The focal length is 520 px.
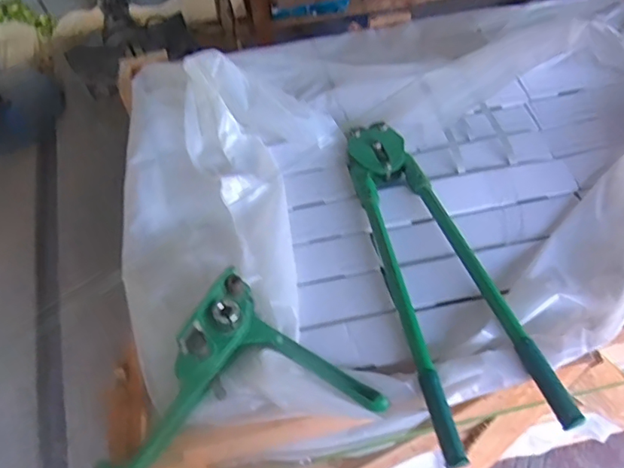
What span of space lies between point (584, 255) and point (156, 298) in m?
0.568

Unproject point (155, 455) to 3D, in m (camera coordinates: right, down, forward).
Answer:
(-0.175, 0.248, 0.584)

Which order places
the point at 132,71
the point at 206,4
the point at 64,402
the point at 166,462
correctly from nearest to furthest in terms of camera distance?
the point at 166,462 → the point at 132,71 → the point at 64,402 → the point at 206,4

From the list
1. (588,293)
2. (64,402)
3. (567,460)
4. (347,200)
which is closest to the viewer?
(588,293)

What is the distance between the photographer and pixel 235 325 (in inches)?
24.84

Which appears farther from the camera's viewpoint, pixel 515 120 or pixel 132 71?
pixel 132 71

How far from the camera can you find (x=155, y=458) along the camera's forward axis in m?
0.583

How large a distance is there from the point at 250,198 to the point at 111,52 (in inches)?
61.27

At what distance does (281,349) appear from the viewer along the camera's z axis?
24.97 inches

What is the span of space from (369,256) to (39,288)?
1.358 metres

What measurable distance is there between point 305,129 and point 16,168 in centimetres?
148.2

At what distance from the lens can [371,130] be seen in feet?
2.754

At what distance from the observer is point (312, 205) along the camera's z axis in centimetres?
80.0

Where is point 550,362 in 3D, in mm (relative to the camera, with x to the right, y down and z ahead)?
(277, 149, 595)

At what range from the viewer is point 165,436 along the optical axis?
1.947 ft

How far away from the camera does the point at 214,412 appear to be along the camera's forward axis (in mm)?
610

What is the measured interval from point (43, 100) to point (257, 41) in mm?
842

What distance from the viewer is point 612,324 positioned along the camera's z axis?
642mm

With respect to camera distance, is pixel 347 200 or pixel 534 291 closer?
pixel 534 291

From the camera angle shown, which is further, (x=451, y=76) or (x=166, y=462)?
(x=451, y=76)

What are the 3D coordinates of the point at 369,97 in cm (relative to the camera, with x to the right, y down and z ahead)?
(10.3, -24.4, 93.5)

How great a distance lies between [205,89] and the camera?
0.860 metres

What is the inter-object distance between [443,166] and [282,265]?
31.9 cm
